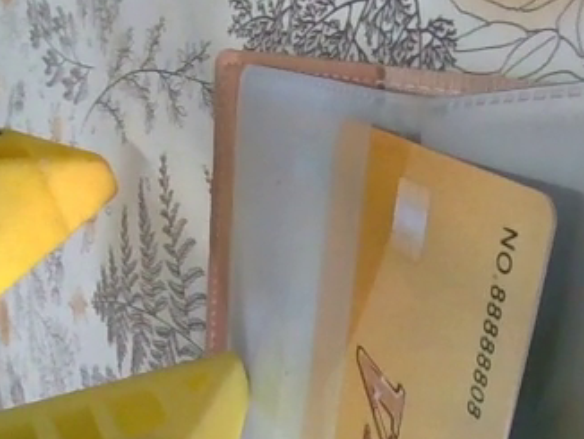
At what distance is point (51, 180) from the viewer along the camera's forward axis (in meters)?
0.216

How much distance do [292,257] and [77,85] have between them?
0.181m

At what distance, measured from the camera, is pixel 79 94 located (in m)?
0.284

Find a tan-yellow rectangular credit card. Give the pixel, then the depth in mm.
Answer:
(443, 402), 97 mm

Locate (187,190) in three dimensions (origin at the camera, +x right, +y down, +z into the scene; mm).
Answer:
(-30, -8, 202)

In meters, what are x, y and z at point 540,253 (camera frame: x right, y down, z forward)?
(0.029, 0.004, 0.082)

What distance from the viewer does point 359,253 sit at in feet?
0.388

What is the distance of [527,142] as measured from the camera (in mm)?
100

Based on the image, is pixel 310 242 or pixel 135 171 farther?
pixel 135 171

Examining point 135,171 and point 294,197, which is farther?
point 135,171

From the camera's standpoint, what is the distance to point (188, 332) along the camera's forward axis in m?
0.202

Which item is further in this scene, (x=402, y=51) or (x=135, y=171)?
(x=135, y=171)

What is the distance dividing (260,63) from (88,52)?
133 millimetres

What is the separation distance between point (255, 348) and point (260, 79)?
2.33 inches

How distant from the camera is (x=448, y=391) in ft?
0.313

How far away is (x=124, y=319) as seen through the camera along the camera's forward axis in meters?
0.247

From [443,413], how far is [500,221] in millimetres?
29

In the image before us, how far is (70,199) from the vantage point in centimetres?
22.2
